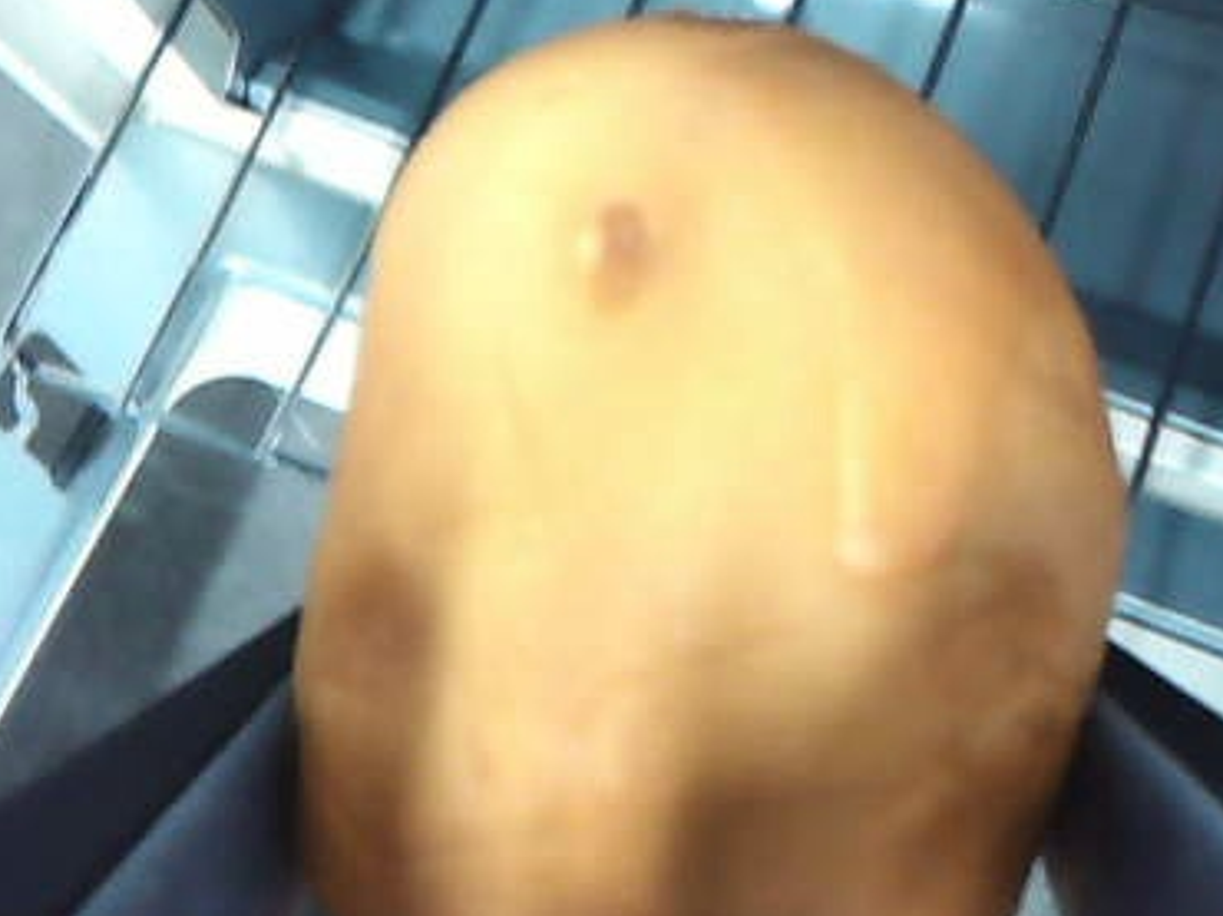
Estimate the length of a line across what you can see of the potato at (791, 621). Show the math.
Actual size ≈ 5.4 cm
Opposite edges: (322, 531), (1095, 680)
Size in the image = sqrt((1095 - 322)^2 + (680 - 531)^2) = 787 px
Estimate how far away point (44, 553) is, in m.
0.288
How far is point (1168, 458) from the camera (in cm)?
23.2
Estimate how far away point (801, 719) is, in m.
0.087
